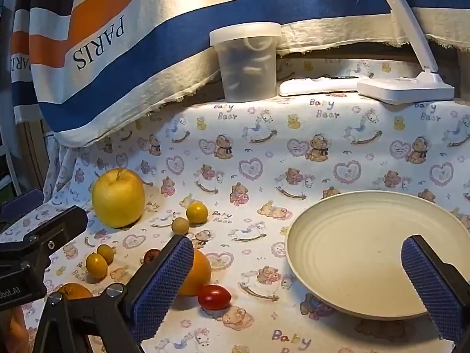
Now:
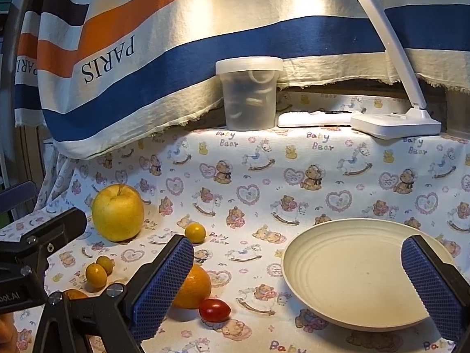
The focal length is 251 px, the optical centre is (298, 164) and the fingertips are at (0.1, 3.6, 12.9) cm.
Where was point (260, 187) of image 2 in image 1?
[263, 160]
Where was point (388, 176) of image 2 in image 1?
[399, 144]
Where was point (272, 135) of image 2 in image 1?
[273, 104]
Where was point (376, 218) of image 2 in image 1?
[388, 190]
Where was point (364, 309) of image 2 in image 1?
[373, 295]
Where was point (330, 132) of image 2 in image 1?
[335, 98]
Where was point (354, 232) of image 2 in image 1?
[364, 206]
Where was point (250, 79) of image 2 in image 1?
[246, 47]
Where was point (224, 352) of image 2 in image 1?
[224, 343]
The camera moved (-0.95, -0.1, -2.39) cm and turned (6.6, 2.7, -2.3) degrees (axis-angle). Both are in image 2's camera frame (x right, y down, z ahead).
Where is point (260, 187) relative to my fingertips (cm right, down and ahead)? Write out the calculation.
Match in image 1: (263, 160)
Lens distortion: small
Without the rotation = (263, 160) rotated by (-6.6, -2.7, 2.3) degrees = (250, 187)
Shift in x = 250 - 260 = -10 px
Pixels from centre = 250 - 298 = -48 px
Depth = (focal length * move right - pixels from centre * move ahead) / shift = (251 * (-0.95) - (-48) * (-2.39)) / (-10) = (-238.45 - 114.72) / (-10) = -353.17 / (-10) = 35.3 cm
Right of the camera = (x - centre x) * depth / focal length = (260 - 298) * 35.3 / 251 = -5.3 cm
Down from the camera = (y - centre y) * depth / focal length = (187 - 164) * 35.3 / 251 = 3.2 cm
From the fingertips = (right, down, depth) - fingertips = (-5.3, 3.2, 35.3) - (0.1, 3.6, 12.9) = (-5.4, -0.4, 22.4) cm
Between the fingers? no
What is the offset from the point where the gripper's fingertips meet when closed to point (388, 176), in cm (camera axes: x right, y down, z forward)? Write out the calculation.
Match in image 1: (399, 144)
Lens distortion: small
Without the rotation = (399, 144) rotated by (-6.6, -2.7, 2.3) degrees = (385, 177)
Shift in x = 385 - 388 = -3 px, too small to triangulate
Depth: about 32.8 cm
Right of the camera: about 12.3 cm
Down from the camera: about 1.7 cm
From the fingertips = (right, down, depth) - fingertips = (12.3, 1.7, 32.8) - (0.1, 3.6, 12.9) = (12.2, -1.9, 19.9) cm
Between the fingers? no
